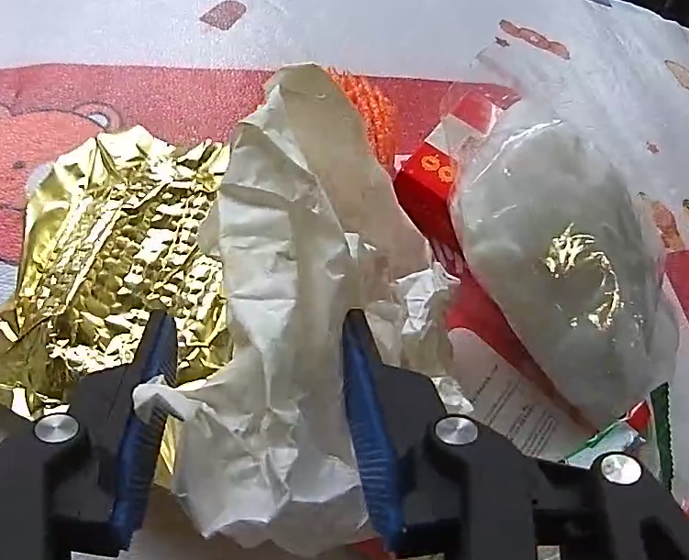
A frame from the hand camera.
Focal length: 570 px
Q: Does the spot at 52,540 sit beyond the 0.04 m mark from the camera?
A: yes
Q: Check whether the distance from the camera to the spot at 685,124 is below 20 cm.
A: no
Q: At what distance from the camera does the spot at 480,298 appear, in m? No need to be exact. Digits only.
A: 0.23
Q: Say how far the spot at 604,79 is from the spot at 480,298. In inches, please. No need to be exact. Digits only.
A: 11
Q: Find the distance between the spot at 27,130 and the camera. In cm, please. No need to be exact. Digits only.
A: 23
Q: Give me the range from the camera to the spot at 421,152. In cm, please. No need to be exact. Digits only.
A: 25
